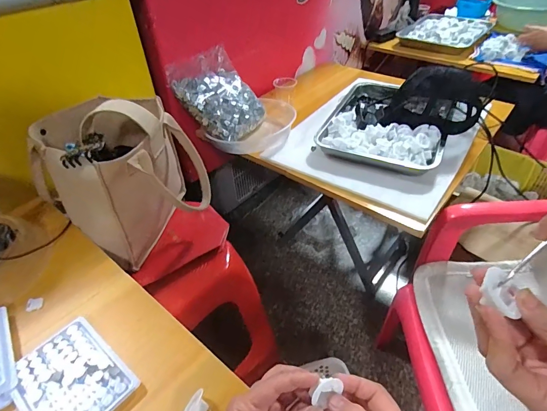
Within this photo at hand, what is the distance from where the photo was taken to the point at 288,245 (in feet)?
4.131

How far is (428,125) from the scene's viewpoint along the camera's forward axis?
29.23 inches

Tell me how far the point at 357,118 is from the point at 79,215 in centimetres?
61.0

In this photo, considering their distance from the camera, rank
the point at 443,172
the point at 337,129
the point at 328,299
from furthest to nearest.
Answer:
the point at 328,299 → the point at 337,129 → the point at 443,172

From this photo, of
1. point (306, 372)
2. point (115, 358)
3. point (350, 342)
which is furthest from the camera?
point (350, 342)

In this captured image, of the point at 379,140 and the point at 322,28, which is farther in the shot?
the point at 322,28

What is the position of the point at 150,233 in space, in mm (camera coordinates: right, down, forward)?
(-218, 50, 628)

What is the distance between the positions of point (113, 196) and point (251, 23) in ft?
2.171

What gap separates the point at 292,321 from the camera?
1.031 m

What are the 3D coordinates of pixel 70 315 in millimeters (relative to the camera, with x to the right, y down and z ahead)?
(-270, 146, 470)

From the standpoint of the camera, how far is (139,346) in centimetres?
43.5

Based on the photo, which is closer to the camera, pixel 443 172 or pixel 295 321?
pixel 443 172

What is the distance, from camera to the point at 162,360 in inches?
16.45

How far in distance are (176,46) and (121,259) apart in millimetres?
529

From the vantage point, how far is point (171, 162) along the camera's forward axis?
695 mm

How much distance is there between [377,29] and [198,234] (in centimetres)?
113.5

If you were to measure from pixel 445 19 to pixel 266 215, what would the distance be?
3.323 feet

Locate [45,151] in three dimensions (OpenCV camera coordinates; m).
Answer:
(-0.330, -0.078, 0.513)

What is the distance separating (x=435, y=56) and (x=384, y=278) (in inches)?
31.96

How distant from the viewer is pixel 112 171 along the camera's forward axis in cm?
49.1

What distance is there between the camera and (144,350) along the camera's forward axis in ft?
1.414

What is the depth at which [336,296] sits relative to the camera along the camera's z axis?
3.579ft

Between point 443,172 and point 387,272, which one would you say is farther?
point 387,272
